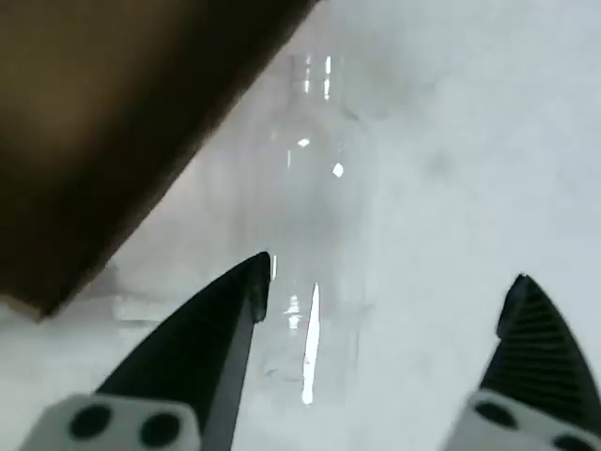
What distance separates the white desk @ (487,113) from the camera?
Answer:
I'd estimate 6 inches.
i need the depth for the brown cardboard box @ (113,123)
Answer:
6 inches, roughly.
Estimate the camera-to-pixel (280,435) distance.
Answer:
Around 8 inches.
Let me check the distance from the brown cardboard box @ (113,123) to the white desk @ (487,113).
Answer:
Looks like 5 inches.
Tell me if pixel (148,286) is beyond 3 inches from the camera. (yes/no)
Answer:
yes
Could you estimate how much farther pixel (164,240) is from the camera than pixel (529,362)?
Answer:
Around 3 inches deeper.
